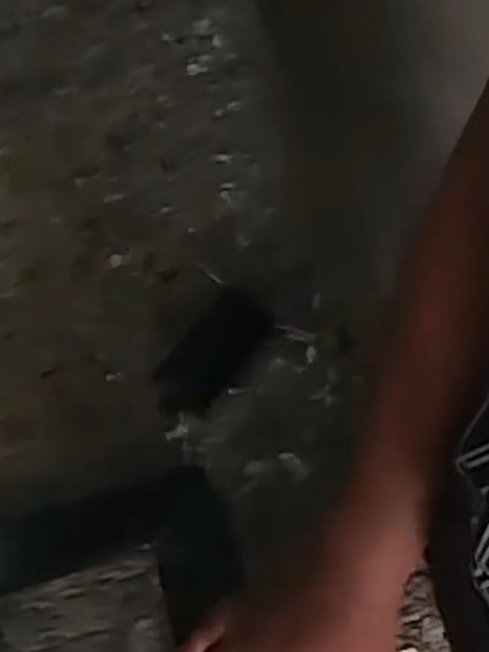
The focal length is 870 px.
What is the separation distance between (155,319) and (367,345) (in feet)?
0.499

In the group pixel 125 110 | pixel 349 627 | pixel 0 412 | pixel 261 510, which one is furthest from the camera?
pixel 125 110

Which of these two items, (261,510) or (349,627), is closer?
(349,627)

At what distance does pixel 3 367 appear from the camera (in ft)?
2.052

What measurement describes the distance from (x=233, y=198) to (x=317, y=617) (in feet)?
0.984

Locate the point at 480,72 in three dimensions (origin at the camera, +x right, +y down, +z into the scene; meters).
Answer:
(0.554, -0.596, 1.966)

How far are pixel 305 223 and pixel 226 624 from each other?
278mm

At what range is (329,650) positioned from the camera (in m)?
0.498

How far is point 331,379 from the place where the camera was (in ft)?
1.965

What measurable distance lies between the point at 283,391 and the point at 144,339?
0.349 feet

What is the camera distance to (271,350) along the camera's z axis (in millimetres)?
609

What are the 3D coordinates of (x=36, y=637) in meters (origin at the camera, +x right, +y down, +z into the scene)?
(-0.129, 0.193, 0.566)

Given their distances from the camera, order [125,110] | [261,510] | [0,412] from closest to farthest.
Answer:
[261,510] → [0,412] → [125,110]

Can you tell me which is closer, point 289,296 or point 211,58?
point 289,296

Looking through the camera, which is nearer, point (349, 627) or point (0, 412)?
point (349, 627)

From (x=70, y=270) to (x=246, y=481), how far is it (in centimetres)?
20.6

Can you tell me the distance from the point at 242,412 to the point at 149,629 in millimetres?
147

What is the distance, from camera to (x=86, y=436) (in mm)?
601

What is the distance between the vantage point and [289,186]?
0.649 metres

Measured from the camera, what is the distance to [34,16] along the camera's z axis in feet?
2.310

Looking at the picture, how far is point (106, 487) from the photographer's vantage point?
58.4 cm

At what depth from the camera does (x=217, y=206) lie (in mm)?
645

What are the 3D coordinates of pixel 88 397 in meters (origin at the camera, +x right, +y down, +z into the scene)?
(-0.108, 0.048, 0.612)
